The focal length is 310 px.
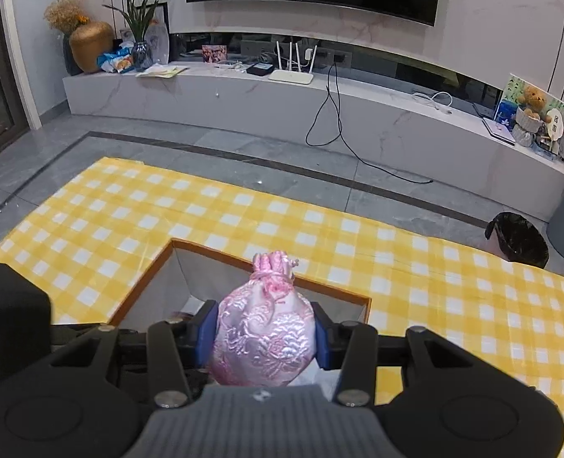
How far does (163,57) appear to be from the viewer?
154.0 cm

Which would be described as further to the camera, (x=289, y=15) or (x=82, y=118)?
(x=82, y=118)

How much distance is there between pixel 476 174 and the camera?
1.23 metres

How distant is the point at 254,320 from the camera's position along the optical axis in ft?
0.37

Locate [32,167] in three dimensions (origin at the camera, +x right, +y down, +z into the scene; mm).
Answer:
(-1411, -357, 1334)

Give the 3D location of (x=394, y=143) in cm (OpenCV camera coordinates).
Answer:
(50.2, -37.9, 129.8)

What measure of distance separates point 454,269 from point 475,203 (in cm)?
106.0

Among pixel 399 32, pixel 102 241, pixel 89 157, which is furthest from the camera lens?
pixel 89 157

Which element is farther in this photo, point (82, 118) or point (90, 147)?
point (82, 118)

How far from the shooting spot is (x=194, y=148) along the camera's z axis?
56.23 inches

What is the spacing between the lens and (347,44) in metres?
1.29

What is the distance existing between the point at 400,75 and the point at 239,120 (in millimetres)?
836

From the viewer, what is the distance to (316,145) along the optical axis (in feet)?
4.71

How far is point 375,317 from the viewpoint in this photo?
0.38 meters

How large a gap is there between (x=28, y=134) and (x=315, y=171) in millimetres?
2042

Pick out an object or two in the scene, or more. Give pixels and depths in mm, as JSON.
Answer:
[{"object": "pink embroidered drawstring pouch", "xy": [263, 337], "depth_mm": 110}, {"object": "black bin", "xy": [518, 240], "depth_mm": 786}, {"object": "white TV bench", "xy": [310, 109], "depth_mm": 1328}, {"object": "box", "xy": [168, 274], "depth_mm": 324}]

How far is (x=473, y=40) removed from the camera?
1.04m

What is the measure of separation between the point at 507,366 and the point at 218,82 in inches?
59.31
